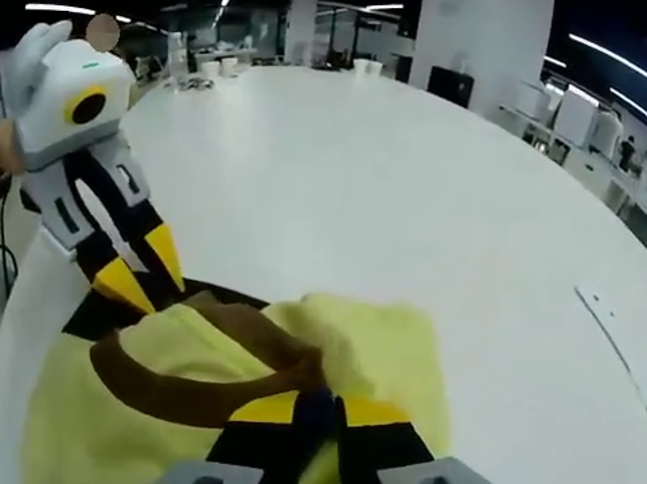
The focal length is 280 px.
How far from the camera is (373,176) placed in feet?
1.098

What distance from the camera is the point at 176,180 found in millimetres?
299

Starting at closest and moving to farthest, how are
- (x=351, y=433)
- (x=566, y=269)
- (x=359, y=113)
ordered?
(x=351, y=433) → (x=566, y=269) → (x=359, y=113)

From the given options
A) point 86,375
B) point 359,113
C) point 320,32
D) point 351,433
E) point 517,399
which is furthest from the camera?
point 320,32

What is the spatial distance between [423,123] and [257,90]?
0.469 m

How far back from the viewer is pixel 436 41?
2252 mm

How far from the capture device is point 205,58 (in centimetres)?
424.6

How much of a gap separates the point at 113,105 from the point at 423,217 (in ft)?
0.927

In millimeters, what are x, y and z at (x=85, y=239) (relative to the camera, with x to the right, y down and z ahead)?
(-143, -6, 128)

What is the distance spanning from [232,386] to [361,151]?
36.0 cm

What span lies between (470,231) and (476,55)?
106.49 inches

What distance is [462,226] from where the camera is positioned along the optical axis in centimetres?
27.6

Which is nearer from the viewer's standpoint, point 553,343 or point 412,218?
point 553,343

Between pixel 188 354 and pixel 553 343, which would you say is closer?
pixel 188 354

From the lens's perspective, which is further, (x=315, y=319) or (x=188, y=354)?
(x=315, y=319)

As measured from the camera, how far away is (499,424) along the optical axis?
0.399 feet

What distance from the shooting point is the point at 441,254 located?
9.31 inches

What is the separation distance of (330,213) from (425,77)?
309.6 cm

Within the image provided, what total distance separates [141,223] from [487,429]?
0.837 ft

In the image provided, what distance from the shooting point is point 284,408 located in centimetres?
8.7

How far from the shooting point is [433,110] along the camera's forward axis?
0.749 metres

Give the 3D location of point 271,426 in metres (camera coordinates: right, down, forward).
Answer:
(-0.017, 0.057, 0.074)

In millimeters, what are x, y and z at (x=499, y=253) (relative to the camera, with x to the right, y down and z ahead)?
(178, 8, 250)
